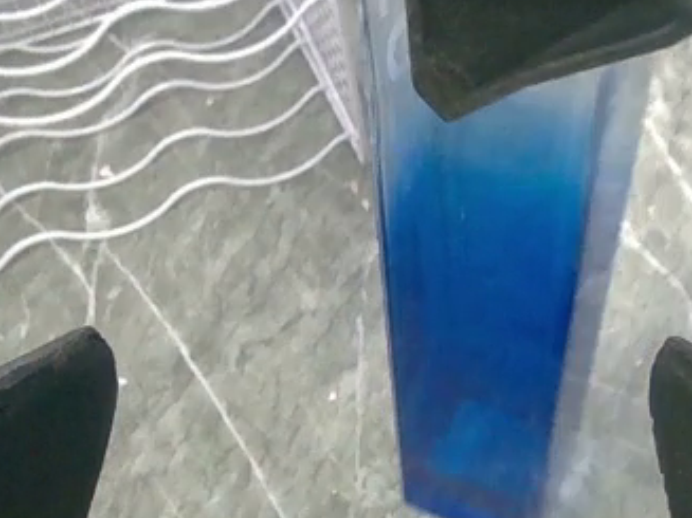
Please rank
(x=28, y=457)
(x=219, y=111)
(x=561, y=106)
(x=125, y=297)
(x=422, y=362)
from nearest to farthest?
(x=28, y=457), (x=561, y=106), (x=422, y=362), (x=125, y=297), (x=219, y=111)

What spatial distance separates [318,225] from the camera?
1.679 feet

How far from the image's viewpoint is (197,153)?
1.798ft

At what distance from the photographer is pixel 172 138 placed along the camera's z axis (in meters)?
0.552

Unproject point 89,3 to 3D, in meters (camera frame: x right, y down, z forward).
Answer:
(-0.171, -0.173, 0.627)

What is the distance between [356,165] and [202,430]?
0.176 meters

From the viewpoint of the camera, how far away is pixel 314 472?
1.422 feet

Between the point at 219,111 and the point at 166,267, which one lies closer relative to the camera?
the point at 166,267

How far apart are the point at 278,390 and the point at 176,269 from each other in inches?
3.76

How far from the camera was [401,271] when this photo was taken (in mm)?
268

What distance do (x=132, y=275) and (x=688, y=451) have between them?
1.364 ft

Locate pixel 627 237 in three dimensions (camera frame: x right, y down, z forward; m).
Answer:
(0.152, -0.011, 0.483)

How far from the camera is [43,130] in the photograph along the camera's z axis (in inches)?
22.32

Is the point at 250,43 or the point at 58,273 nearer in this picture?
the point at 58,273

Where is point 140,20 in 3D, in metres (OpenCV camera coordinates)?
(-0.135, -0.159, 0.615)

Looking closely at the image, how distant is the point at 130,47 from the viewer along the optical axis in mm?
602

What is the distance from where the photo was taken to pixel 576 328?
26.9 centimetres

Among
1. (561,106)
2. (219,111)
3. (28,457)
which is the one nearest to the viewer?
(28,457)

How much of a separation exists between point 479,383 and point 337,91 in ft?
0.987

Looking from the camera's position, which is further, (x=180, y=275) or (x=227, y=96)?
(x=227, y=96)

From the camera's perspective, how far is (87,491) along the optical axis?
0.469 feet

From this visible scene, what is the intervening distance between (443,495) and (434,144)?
7.34 inches

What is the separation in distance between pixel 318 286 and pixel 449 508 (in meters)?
0.158
